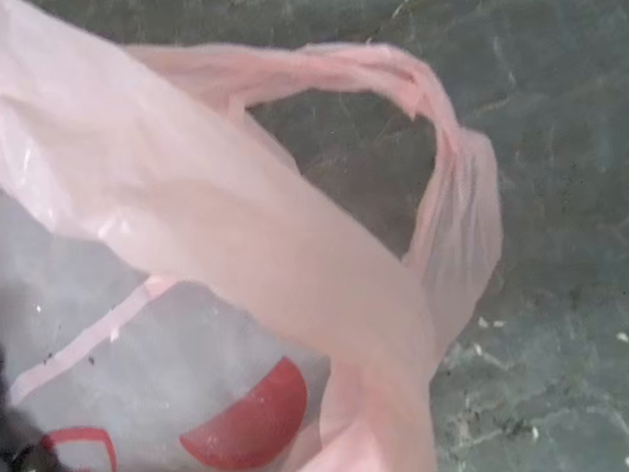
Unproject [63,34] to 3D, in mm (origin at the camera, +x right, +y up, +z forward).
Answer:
(-74, 54, 158)

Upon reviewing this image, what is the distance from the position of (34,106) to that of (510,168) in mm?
180

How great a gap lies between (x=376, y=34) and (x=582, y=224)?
11.5 centimetres

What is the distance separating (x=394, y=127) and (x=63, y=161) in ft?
0.485

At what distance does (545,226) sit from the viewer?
232mm

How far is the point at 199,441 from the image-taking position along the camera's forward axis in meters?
0.227

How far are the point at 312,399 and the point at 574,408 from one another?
3.89 inches

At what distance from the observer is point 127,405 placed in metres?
0.235

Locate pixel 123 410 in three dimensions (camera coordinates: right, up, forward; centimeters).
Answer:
(-9.0, -7.7, 23.5)

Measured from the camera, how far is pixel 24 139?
0.486ft

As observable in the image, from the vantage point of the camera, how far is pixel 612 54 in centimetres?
24.6

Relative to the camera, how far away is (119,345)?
243 millimetres

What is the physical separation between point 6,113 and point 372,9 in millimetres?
171

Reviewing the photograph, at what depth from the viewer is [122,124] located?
15.0 centimetres

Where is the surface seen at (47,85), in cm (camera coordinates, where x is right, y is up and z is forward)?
(-7.8, 4.0, 15.3)

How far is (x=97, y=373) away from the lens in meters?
0.241

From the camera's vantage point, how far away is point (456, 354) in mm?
224

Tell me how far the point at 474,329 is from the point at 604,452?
0.061 metres
